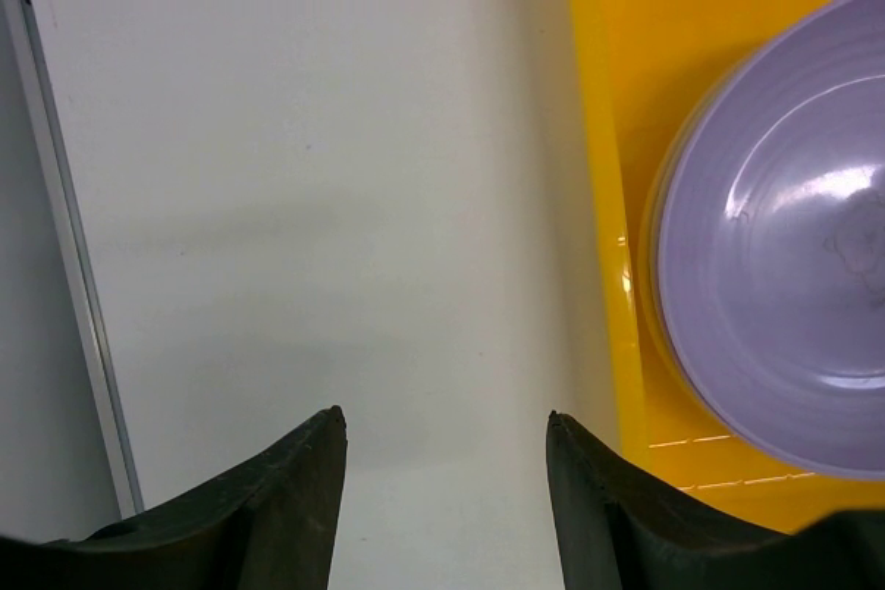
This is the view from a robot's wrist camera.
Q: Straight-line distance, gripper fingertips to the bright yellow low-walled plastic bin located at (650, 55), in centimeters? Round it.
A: 23 centimeters, roughly.
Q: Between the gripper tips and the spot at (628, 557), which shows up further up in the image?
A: The gripper tips are further up in the image.
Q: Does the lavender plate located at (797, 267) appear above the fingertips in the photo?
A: Yes.
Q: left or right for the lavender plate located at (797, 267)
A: Going by the photo, right.
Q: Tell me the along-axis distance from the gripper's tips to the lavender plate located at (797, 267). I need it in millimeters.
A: Something like 101 millimeters.
